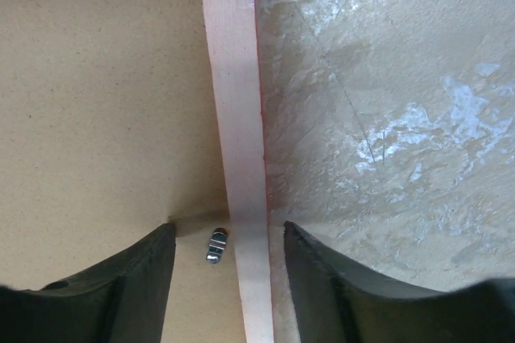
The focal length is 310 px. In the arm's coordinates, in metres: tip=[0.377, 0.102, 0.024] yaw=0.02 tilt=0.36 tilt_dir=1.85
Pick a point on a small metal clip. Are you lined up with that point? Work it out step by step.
Small metal clip: pixel (217, 242)
Spot straight below the gripper: (230, 223)
Offset right in the picture ≈ -0.007 m
Offset up in the picture ≈ -0.012 m
Picture right, in the arm's axes = (cos(yaw), sin(yaw)) = (cos(0.02), sin(0.02)) = (1.000, 0.020)
Picture up, in the arm's axes = (-sin(yaw), cos(yaw)) = (-0.020, 1.000)
Move = offset right × picture right + offset up × picture up = -0.007 × (1.000, 0.020) + (-0.012) × (-0.020, 1.000) = (-0.007, -0.012) m
Target = tip + move = (0.377, 0.102) + (-0.007, -0.012) = (0.370, 0.090) m
Length of the move = √((-0.007)² + (-0.012)²) = 0.014 m
Lined up (within 0.02 m)? 0.014 < 0.02, so yes
